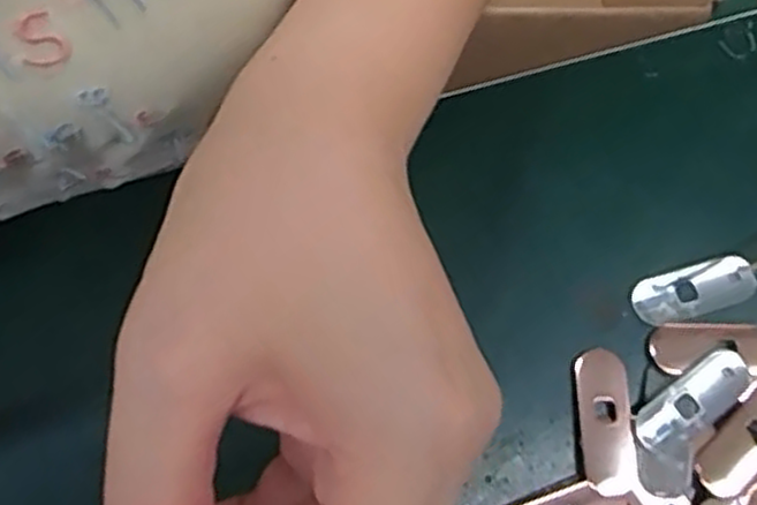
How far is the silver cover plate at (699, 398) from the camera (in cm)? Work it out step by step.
Opposite edges: (641, 445), (745, 363)
True size ≈ 4.9 cm
Size in the image = sqrt((745 - 641)^2 + (445 - 363)^2) = 132 px
Focal length ≈ 830 px
Distance = focal length * true size / size in the image = 830 * 4.9 / 132 = 30.8 cm
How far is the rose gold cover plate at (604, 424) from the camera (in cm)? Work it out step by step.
Opposite edges: (596, 349), (613, 499)
True size ≈ 5.5 cm
Size in the image = sqrt((613 - 596)^2 + (499 - 349)^2) = 151 px
Distance = focal length * true size / size in the image = 830 * 5.5 / 151 = 30.2 cm
